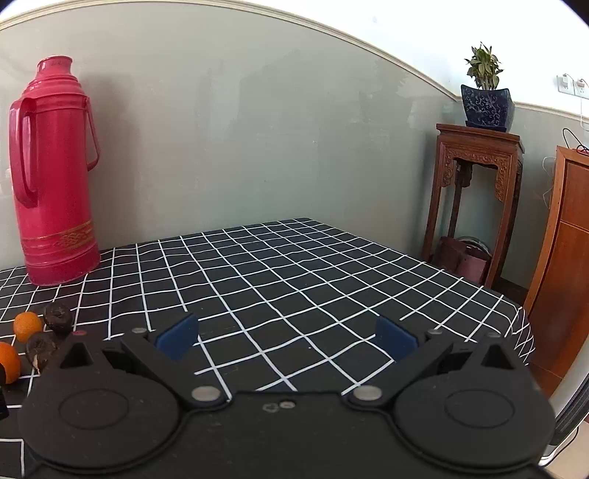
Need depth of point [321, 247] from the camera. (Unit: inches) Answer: 19.1 in
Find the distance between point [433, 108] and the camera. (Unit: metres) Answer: 0.902 m
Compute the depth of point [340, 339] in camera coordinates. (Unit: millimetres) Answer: 249 mm
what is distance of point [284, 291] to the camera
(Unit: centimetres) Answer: 33.7 cm
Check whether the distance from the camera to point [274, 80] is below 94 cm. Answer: yes
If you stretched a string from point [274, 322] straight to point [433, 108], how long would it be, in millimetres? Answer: 1091 mm
